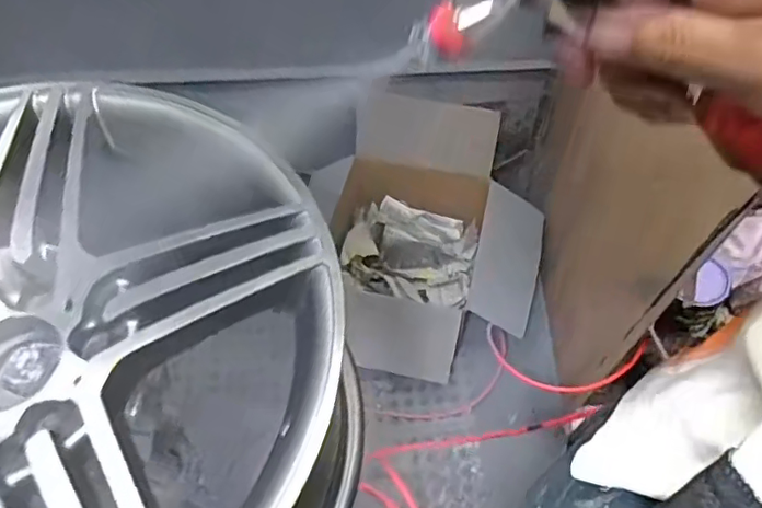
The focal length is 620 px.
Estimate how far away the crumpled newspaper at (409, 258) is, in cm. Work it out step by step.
Endpoints: (345, 235), (472, 265)
True span ≈ 30.4 cm
Apparent span = √((472 − 345)² + (265 − 235)²) = 130 px
Depth = focal length × true span ÷ apparent span = 620 × 30.4 ÷ 130 = 145.0 cm
